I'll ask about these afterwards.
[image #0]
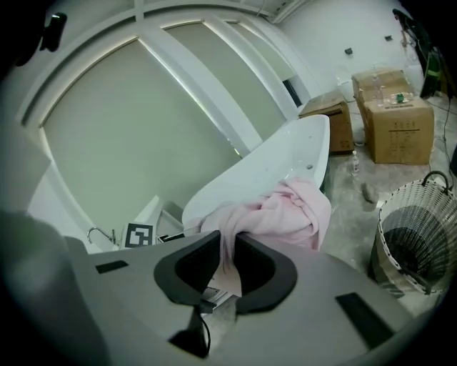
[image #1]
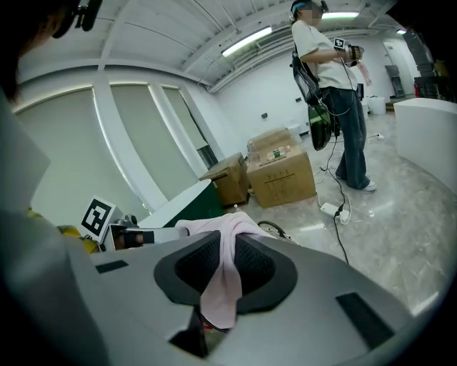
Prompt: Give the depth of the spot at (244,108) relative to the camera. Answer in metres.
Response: ~2.976 m.

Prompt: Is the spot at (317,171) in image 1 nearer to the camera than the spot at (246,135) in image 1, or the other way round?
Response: The spot at (317,171) in image 1.

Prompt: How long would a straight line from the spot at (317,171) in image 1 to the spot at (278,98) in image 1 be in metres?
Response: ~2.622 m.

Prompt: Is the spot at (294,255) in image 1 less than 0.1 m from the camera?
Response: Yes.

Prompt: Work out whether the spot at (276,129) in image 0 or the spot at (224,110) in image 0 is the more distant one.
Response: The spot at (276,129) in image 0.

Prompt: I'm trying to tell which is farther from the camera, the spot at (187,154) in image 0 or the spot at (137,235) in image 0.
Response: The spot at (187,154) in image 0.

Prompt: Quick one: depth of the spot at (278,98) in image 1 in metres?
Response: ~2.509 m.

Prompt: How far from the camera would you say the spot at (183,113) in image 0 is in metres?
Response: ~0.861 m.

